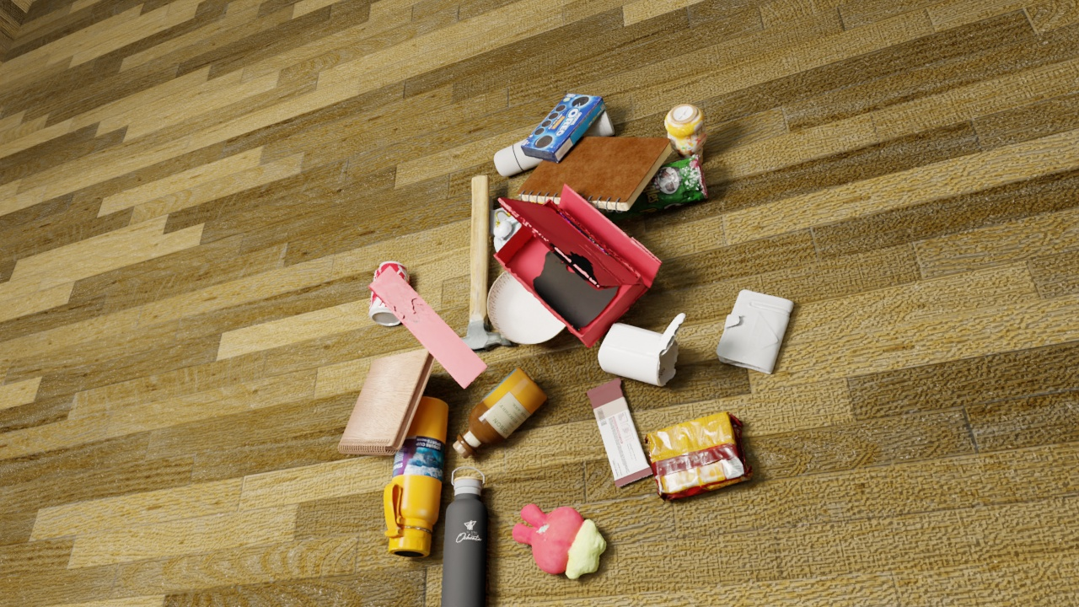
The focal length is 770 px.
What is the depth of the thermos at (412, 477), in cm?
117.2
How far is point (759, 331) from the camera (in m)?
1.09
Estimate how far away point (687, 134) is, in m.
1.23
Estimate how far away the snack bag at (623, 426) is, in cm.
111.8
